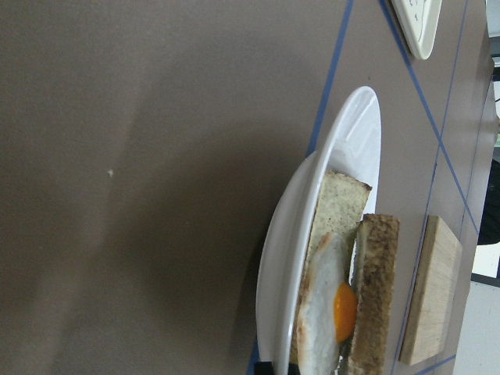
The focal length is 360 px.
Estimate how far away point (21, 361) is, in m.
0.141
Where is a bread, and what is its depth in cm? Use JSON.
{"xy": [370, 248], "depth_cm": 19.5}
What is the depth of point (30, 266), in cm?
14.2
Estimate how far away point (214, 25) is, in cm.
19.9
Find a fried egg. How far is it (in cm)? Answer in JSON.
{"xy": [329, 305], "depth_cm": 17.8}
